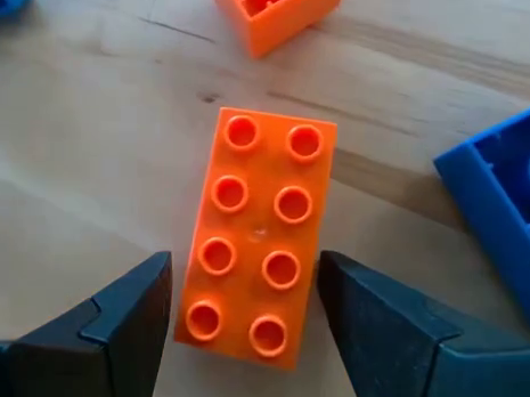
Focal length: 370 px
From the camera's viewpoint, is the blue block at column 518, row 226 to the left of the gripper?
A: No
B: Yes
A
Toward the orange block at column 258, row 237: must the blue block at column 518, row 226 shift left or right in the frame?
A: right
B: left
B
